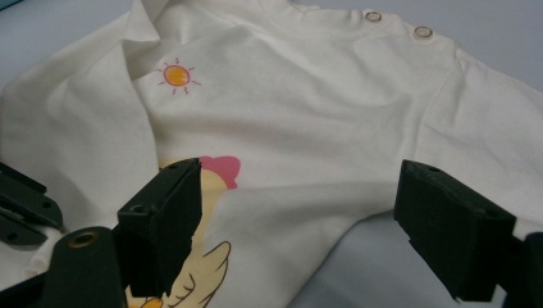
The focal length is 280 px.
What distance is pixel <255, 263> from the camera at? Roughly is fine. 127mm.
What distance is pixel <192, 212> from the camera at? Roughly is fine. 86mm.
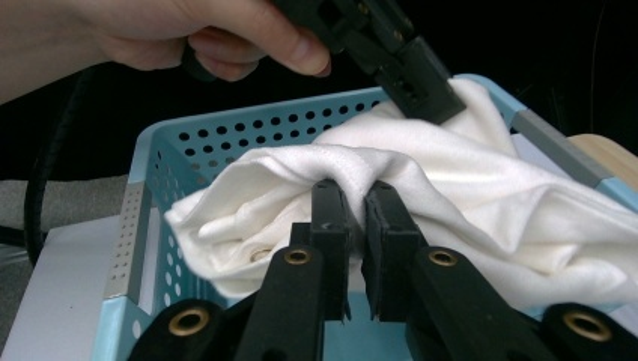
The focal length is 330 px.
What distance is pixel <310, 51> from the camera at? Roughly is fine. 152mm.
What distance is pixel <483, 109> from the camera at? Roughly is fine. 155mm.
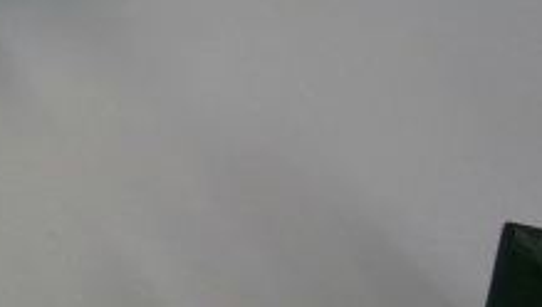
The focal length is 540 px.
What distance is pixel <139, 276> from the camera at? Roughly is fine. 182mm.
What distance is pixel <241, 28> from the camera at? Roughly is fine. 288mm.
